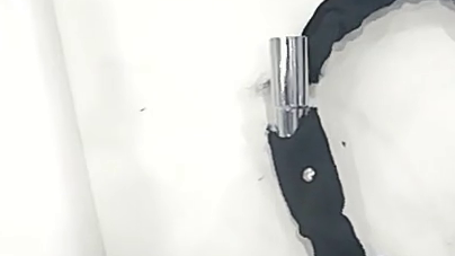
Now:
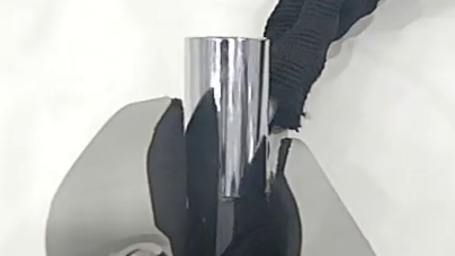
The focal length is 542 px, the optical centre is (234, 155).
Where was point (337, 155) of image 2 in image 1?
[348, 102]
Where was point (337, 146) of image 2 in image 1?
[348, 97]
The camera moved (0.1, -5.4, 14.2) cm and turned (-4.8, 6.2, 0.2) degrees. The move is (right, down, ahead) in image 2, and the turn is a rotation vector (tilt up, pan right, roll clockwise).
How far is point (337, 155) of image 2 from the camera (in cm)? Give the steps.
Same point in image 1: (348, 102)
Lens distortion: small
Corrected for the turn = (348, 102) rotated by (4.8, -6.2, -0.2) degrees = (289, 57)
Shift in y = 57 − 155 = -98 px
Pixels from centre = 57 − 155 = -98 px
Depth = (focal length × move down − pixels from centre × move ahead) / shift = (542 × (-5.4) − (-98) × 14.2) / (-98) = (-2926.8 − (-1391.6)) / (-98) = -1535.2 / (-98) = 15.7 cm
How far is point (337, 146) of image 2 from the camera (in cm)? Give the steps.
Same point in image 1: (348, 97)
Lens distortion: small
Corrected for the turn = (348, 97) rotated by (4.8, -6.2, -0.2) degrees = (289, 52)
Shift in y = 52 − 146 = -94 px
Pixels from centre = 52 − 155 = -103 px
Depth = (focal length × move down − pixels from centre × move ahead) / shift = (542 × (-5.4) − (-103) × 14.2) / (-94) = (-2926.8 − (-1462.6)) / (-94) = -1464.2 / (-94) = 15.6 cm
